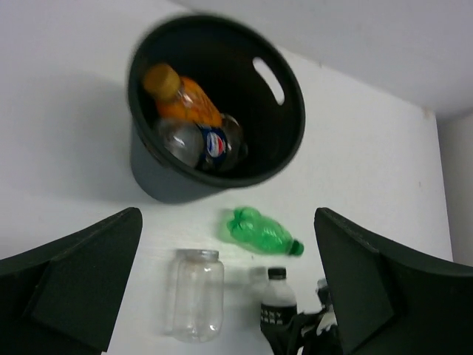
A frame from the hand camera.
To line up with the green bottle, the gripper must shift right.
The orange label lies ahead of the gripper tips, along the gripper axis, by 0.205 meters.
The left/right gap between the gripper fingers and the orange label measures 0.046 meters to the left.
